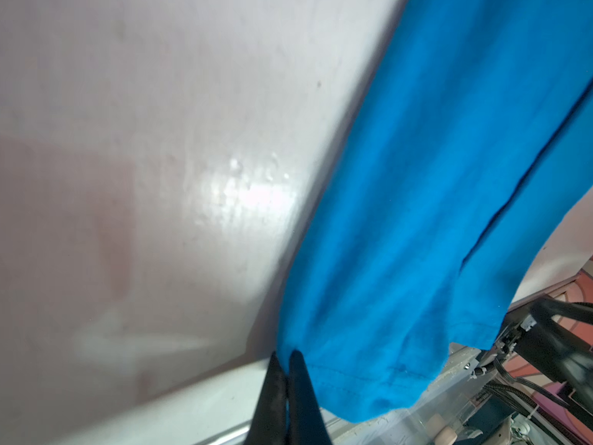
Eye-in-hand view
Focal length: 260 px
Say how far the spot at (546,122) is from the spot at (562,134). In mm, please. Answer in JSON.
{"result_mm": 23}

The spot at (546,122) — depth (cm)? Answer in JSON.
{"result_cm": 9.4}

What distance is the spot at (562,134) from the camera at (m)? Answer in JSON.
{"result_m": 0.108}

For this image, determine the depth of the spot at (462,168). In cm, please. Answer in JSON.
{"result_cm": 7.8}

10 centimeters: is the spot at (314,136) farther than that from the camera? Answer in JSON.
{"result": false}

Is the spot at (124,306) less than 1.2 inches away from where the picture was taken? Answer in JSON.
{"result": false}

